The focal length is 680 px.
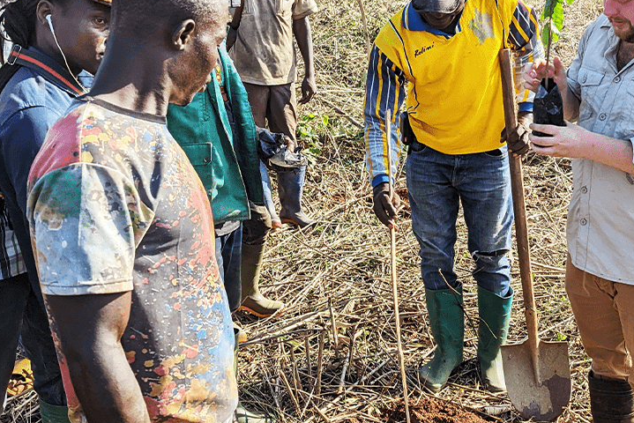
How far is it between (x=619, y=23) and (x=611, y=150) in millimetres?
429

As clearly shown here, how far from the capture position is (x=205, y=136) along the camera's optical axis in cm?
256

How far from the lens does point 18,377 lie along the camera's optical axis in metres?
3.55

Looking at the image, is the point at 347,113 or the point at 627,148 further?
the point at 347,113

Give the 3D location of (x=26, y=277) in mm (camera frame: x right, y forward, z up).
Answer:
(-1015, 2425, -228)

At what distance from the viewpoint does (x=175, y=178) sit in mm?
1401

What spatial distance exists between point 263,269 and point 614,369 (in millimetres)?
2481

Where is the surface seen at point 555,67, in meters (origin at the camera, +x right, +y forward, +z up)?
(0.90, 2.51, 0.54)

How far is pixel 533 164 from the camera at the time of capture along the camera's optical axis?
19.5ft

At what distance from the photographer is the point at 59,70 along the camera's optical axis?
1.99m

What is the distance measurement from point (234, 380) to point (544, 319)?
2.69 meters

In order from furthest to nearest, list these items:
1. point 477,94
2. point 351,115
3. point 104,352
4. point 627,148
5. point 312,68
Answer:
point 351,115
point 312,68
point 477,94
point 627,148
point 104,352

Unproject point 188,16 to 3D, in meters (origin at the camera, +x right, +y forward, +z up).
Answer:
(-0.26, 1.37, 0.40)

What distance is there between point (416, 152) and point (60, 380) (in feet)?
6.23

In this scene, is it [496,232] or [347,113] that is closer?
[496,232]

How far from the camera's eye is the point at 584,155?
7.40 ft

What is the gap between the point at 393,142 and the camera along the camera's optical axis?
10.9ft

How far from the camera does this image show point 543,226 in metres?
4.94

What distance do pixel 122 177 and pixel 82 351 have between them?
33 cm

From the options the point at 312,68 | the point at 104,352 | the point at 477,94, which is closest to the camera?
the point at 104,352

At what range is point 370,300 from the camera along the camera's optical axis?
4.19m

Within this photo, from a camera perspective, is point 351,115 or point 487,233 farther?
point 351,115

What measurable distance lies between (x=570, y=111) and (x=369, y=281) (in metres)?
2.10
